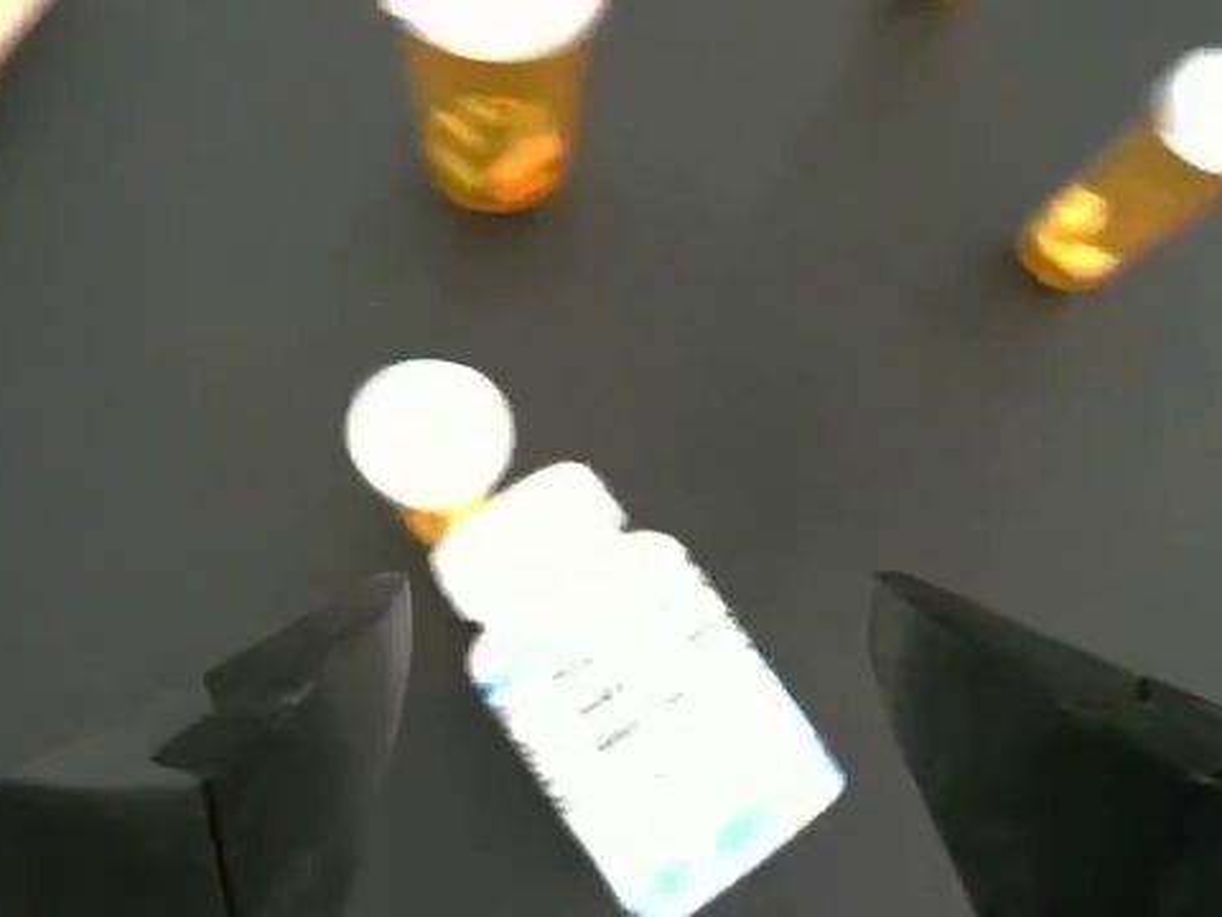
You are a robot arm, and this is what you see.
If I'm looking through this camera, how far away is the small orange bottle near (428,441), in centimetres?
~14.7 centimetres
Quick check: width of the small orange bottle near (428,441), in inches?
~1.2 inches
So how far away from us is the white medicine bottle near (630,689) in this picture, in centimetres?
~15.0 centimetres
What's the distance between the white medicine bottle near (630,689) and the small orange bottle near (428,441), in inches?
~2.3 inches
